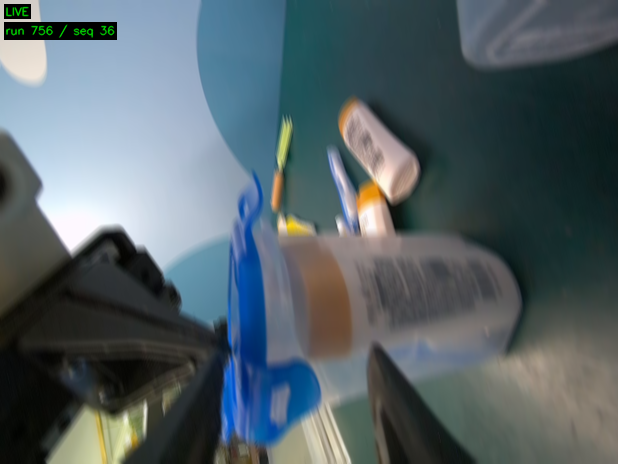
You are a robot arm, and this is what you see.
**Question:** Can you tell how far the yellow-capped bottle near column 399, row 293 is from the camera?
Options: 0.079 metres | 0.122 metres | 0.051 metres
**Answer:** 0.122 metres

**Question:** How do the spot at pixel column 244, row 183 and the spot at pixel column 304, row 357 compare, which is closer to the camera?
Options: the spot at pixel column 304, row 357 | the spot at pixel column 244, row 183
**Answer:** the spot at pixel column 304, row 357

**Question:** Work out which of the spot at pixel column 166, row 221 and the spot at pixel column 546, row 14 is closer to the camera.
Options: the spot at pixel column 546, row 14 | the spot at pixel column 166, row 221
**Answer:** the spot at pixel column 546, row 14

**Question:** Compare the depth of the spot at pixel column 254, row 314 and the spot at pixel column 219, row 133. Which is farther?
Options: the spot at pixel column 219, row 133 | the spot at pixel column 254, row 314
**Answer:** the spot at pixel column 219, row 133

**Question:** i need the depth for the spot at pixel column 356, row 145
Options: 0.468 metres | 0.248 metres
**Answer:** 0.248 metres

